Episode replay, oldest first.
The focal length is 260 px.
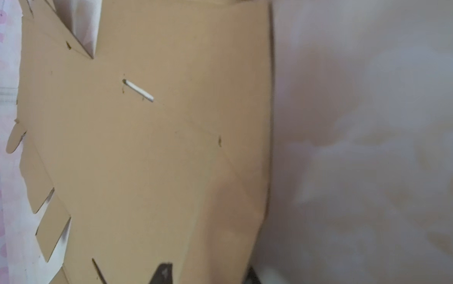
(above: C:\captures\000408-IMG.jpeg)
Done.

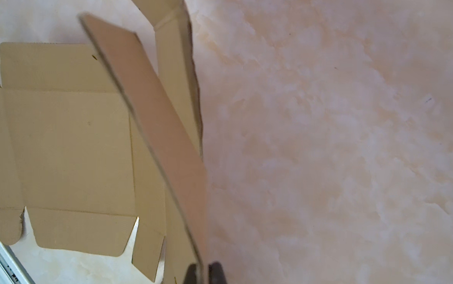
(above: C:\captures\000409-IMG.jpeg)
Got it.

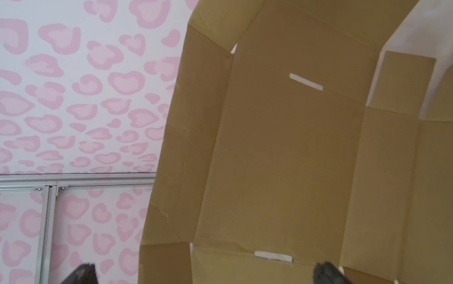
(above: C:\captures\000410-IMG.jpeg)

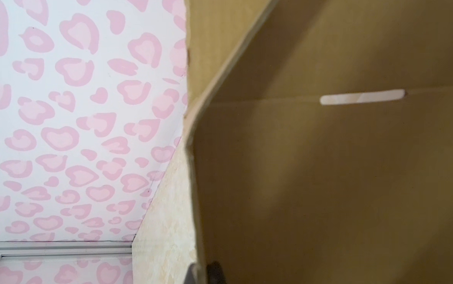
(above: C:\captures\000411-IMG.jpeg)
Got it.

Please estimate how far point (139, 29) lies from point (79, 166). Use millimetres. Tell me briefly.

The distance is about 348 mm.

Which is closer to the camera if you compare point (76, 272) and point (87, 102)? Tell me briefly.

Point (87, 102), by the look of it.

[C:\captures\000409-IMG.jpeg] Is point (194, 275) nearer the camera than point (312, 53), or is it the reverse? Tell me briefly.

Closer: point (194, 275)

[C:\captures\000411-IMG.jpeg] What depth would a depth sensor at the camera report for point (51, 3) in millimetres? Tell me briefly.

Looks like 368 mm.

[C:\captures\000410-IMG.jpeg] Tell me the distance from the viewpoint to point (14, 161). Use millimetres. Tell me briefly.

622 mm or so.

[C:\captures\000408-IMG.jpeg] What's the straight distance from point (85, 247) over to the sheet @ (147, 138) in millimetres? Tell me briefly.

132 mm

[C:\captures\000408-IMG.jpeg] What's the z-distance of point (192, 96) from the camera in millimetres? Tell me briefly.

126 mm.

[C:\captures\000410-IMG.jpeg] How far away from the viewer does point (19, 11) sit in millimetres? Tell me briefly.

Somewhere near 348 mm.

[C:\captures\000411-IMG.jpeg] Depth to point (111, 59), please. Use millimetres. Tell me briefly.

That's 451 mm.

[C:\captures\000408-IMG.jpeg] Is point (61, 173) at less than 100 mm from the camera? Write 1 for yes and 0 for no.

0

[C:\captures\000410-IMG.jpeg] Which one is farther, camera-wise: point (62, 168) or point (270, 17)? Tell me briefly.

Point (62, 168) is more distant.

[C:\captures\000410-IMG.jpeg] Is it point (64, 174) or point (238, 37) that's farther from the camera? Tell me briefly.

Probably point (64, 174).

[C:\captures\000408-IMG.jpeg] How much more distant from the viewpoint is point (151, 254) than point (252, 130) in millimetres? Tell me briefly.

Estimated 45 mm.

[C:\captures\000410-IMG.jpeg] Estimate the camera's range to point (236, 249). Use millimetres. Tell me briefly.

I'd say 213 mm.

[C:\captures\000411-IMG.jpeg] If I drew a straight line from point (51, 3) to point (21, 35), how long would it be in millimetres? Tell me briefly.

It comes to 74 mm.

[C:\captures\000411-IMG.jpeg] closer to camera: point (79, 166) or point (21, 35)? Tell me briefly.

Point (21, 35), by the look of it.

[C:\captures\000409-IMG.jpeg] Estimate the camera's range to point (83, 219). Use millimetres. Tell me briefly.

Point (83, 219) sits about 308 mm away.

